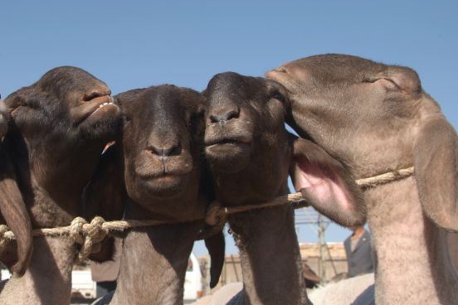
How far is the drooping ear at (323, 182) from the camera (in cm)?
120.0
